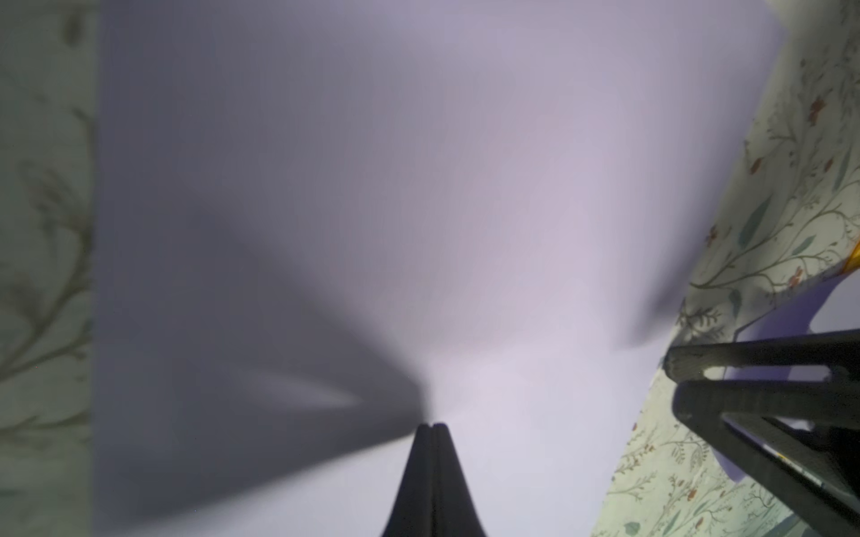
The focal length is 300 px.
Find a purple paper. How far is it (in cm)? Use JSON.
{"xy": [419, 186], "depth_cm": 7.6}
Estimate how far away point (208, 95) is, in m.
0.06
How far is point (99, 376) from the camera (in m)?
0.06
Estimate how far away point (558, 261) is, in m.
0.10
